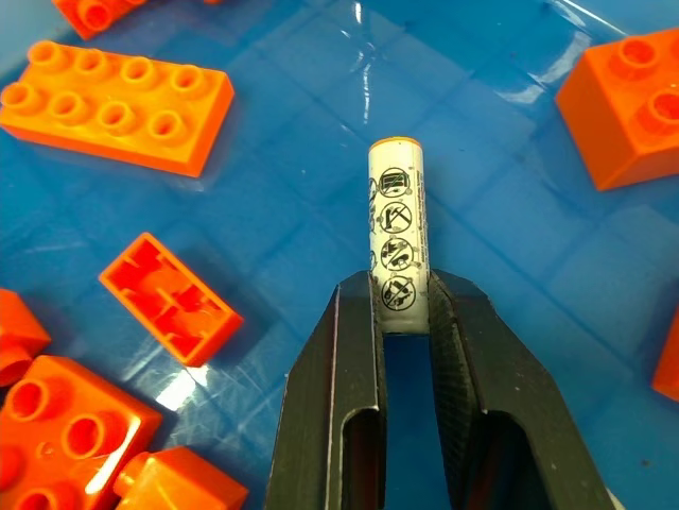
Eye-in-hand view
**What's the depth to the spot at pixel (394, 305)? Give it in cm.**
around 9.2 cm

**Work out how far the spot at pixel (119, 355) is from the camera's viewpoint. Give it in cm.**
around 10.9 cm

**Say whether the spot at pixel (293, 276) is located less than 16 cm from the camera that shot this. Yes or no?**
yes

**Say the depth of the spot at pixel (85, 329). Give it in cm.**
around 11.2 cm

